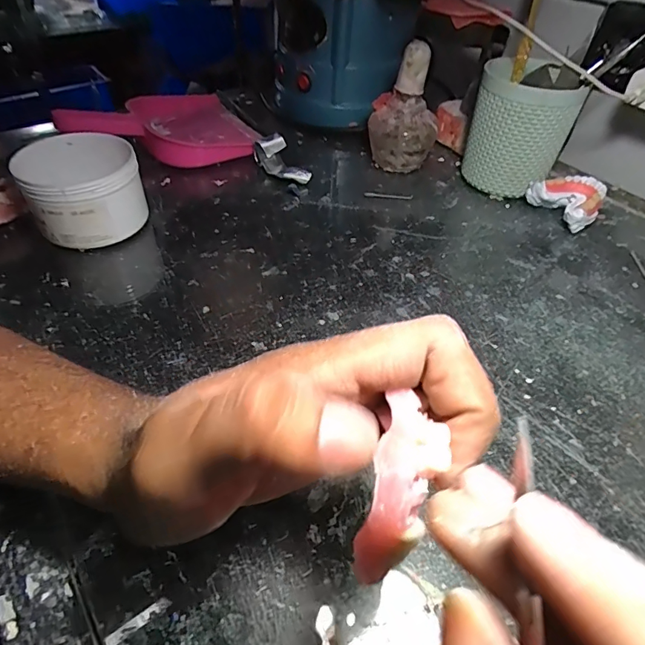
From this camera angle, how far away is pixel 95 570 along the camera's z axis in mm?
213

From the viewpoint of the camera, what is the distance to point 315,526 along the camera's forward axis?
0.229 meters

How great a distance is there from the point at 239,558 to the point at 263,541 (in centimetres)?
1.3

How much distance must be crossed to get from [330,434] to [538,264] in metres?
0.353

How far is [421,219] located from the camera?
0.435m

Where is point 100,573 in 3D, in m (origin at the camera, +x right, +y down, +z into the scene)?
(-0.105, 0.119, 0.212)

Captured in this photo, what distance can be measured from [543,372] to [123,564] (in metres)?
0.277

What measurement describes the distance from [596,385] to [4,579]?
35.7 centimetres

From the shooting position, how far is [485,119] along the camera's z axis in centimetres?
42.9

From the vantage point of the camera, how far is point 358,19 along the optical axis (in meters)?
0.479

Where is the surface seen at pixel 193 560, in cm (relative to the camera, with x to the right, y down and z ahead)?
(-6.2, 11.4, 21.6)

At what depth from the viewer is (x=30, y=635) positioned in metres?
0.195

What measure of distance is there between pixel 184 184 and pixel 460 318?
12.12 inches

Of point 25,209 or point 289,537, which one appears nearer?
point 289,537

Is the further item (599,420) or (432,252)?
(432,252)

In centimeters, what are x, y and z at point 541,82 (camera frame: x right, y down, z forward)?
(19.3, -21.1, 39.4)

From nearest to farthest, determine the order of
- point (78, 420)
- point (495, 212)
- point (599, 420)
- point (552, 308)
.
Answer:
point (78, 420) → point (599, 420) → point (552, 308) → point (495, 212)

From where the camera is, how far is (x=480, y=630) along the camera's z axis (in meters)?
0.077

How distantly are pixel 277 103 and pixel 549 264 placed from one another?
1.373ft

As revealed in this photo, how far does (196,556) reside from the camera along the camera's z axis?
0.217m

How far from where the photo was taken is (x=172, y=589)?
208 millimetres

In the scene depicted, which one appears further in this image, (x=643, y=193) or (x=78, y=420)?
(x=643, y=193)

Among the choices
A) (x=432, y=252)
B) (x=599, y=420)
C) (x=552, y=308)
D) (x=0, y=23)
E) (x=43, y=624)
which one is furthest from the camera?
(x=0, y=23)
